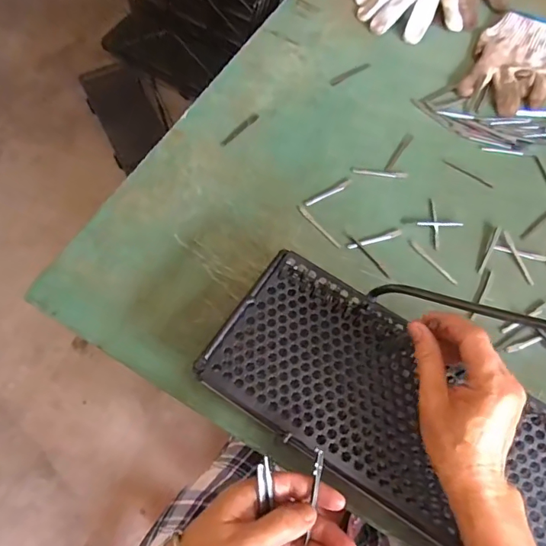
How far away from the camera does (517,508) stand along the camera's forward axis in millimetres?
309

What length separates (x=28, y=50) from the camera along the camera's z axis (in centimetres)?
164.9

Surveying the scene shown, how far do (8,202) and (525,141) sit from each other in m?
1.303

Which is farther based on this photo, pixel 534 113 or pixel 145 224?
pixel 534 113

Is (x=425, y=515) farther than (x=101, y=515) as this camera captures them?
No

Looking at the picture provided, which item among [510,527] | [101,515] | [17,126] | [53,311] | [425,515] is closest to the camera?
[510,527]

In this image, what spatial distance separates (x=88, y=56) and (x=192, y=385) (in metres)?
1.332

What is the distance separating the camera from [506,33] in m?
0.657

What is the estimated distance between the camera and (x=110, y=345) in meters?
0.464

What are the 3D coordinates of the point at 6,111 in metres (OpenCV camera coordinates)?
(-0.773, -0.468, 1.320)

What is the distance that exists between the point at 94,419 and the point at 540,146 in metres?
1.000

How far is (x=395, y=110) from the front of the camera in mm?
608

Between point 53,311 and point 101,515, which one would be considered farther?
point 101,515

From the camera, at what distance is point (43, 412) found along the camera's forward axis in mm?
1044

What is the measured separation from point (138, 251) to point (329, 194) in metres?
0.234

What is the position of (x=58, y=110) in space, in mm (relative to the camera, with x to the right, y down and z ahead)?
(-661, -499, 1401)

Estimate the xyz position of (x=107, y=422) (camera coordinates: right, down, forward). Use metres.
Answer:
(-0.369, 0.335, 1.017)

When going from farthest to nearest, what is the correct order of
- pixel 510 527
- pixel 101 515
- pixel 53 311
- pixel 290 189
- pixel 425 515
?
pixel 101 515, pixel 290 189, pixel 53 311, pixel 425 515, pixel 510 527

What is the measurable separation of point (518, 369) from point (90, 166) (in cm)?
134.5

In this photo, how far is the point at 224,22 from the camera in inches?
55.83

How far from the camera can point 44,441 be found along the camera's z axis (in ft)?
3.358

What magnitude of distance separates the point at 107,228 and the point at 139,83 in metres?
0.985

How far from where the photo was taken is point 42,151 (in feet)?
4.502
